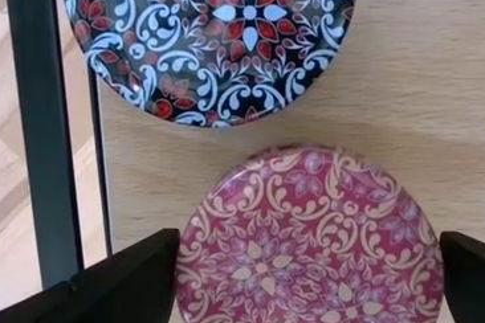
[request] State the distance between the gripper fingertips and the pink holder at x=309, y=272. In centimetres, please. Leave out the unit.
[reply] 1.8
[request] What's the planar correction from the current tool axis to the dark red-and-blue holder at x=208, y=12 (centimetres)?
[reply] left: 2.2, then up: 5.6
